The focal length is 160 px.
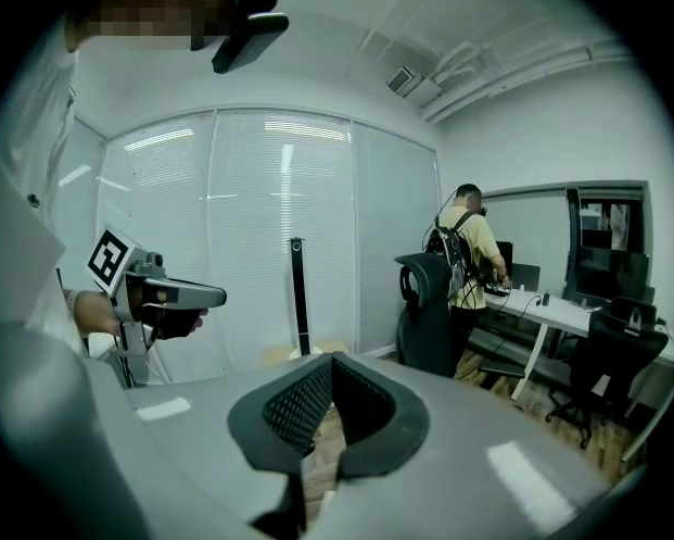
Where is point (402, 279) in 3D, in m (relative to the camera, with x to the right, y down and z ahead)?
(0.231, 0.034, 0.562)

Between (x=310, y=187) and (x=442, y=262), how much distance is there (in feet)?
3.538

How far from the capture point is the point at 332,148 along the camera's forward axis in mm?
1224

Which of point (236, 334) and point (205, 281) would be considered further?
point (236, 334)

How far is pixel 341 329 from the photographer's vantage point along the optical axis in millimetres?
1447

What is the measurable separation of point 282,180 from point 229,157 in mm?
463

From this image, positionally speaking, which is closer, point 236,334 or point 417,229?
point 236,334

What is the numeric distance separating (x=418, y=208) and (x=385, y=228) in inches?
20.41

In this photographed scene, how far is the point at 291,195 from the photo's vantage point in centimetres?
116.6

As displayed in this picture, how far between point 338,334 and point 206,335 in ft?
3.676

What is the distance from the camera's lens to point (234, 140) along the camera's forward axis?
947 millimetres

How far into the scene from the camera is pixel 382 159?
1.399 m

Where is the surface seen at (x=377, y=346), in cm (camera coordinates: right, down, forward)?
(43.4, 81.4, 164.3)

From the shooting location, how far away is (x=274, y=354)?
1.133m

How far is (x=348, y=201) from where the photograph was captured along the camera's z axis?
133.0cm

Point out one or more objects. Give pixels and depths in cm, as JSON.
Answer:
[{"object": "tower fan", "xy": [301, 292], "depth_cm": 98.0}]

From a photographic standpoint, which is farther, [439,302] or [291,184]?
[291,184]

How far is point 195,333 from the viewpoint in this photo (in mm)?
1002
